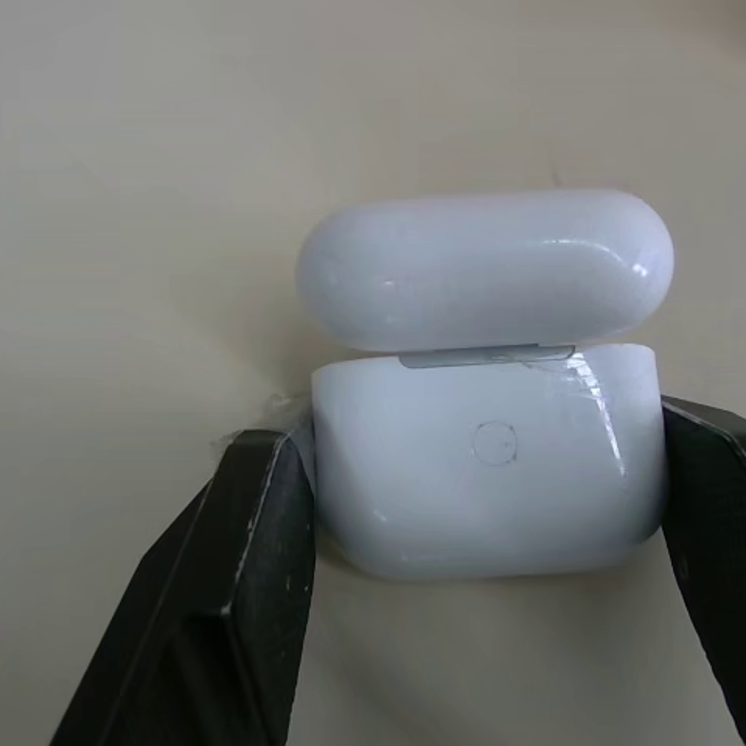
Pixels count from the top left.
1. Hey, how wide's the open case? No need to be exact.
2 in.
